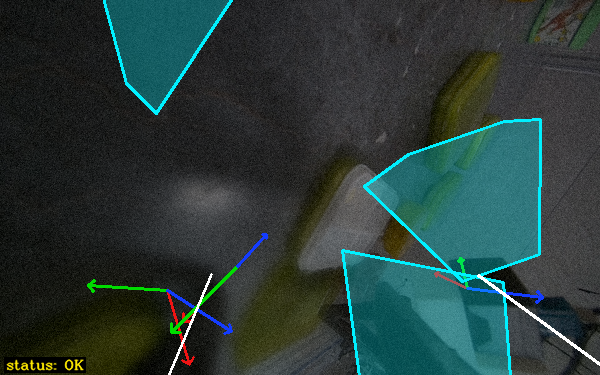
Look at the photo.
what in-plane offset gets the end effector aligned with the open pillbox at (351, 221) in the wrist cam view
right 1.2 in, up 0.4 in
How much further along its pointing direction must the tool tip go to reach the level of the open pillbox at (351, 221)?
1.5 in
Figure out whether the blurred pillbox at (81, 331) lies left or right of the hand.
left
